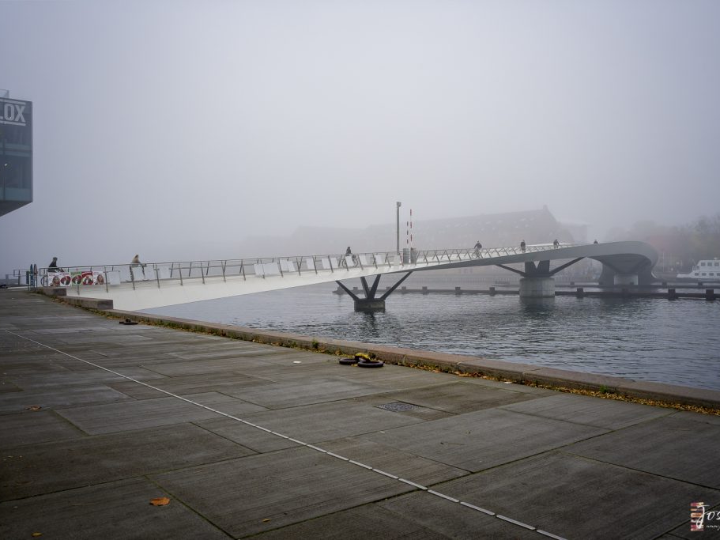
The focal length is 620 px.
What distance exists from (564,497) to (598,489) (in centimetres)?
39

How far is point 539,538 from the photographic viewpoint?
4215 millimetres

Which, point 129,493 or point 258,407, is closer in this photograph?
point 129,493

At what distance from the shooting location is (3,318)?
24767 millimetres

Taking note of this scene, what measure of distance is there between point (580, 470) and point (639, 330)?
4624cm

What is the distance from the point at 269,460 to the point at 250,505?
1102 mm

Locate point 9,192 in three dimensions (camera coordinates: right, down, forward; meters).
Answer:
(-40.05, -8.84, 72.00)

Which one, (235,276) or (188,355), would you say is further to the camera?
(235,276)

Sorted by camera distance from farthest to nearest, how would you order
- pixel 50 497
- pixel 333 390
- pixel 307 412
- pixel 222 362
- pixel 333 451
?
pixel 222 362 → pixel 333 390 → pixel 307 412 → pixel 333 451 → pixel 50 497

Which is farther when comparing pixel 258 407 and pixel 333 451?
pixel 258 407

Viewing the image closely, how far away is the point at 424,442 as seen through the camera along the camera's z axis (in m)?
6.51

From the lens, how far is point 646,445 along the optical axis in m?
6.30

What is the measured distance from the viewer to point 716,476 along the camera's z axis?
211 inches

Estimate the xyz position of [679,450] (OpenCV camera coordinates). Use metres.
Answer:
(3.17, 1.79, 6.13)

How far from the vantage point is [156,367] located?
12.2 metres

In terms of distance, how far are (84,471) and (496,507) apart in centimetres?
362

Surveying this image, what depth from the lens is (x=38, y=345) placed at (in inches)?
627

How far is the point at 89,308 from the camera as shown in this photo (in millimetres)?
29287

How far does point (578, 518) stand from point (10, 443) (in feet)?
18.4

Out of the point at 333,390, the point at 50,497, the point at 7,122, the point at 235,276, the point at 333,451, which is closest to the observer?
the point at 50,497

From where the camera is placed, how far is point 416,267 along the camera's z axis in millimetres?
62463

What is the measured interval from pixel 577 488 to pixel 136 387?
7.15 meters

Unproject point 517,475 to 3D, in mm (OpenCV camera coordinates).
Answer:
(1373, 1793, 5411)
